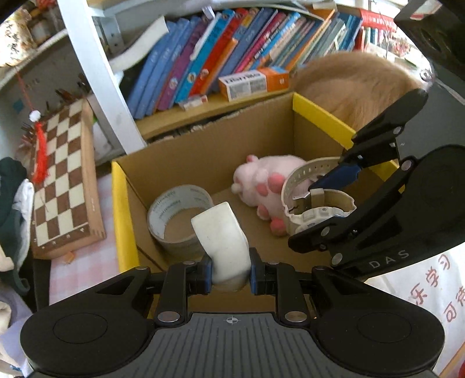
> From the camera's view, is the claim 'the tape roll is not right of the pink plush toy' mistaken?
No.
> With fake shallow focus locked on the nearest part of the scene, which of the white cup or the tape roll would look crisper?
The white cup.
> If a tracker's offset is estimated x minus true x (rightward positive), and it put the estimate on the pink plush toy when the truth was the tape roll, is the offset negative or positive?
Positive.
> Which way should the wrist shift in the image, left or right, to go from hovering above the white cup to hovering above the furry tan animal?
Right.
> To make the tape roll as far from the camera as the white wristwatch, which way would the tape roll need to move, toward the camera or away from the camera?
Toward the camera.
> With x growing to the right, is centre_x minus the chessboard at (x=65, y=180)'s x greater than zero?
Yes.
